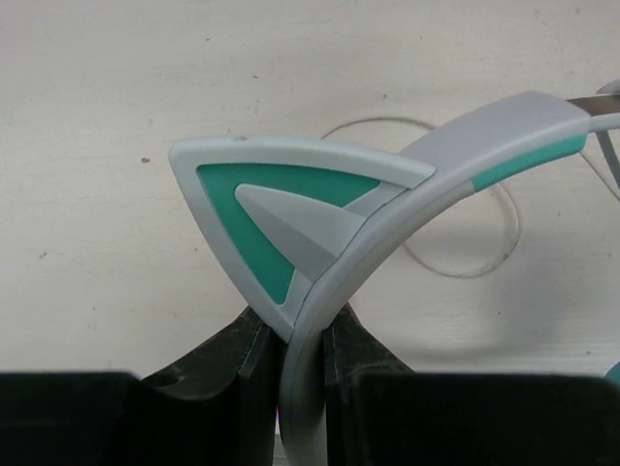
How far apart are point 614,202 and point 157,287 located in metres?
0.329

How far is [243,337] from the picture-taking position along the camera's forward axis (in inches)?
3.92

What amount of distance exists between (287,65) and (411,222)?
0.263 meters

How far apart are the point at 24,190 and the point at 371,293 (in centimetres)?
29.4

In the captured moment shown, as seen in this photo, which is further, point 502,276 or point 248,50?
point 248,50

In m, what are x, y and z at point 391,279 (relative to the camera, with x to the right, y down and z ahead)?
(0.058, 0.033, 0.314)

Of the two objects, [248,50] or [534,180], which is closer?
[534,180]

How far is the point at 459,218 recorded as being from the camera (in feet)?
0.998

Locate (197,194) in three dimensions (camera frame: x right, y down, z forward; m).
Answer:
(-0.023, -0.008, 0.092)

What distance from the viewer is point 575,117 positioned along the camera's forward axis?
0.090 m

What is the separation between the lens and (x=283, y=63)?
0.327 m

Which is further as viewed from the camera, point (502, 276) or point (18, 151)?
point (18, 151)

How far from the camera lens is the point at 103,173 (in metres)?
0.358

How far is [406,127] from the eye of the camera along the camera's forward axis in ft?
1.018

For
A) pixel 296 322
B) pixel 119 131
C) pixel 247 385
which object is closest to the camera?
pixel 247 385

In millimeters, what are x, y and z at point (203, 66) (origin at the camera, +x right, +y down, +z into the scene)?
(-79, -123, 339)

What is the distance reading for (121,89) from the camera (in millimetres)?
353

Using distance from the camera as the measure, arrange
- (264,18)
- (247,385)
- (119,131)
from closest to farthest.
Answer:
(247,385) < (264,18) < (119,131)

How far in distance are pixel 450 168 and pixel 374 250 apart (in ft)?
0.076

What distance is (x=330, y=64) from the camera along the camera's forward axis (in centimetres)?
32.0

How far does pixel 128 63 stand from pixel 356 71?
0.177 m

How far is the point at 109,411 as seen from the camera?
0.117 feet

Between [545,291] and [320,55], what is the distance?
8.81 inches
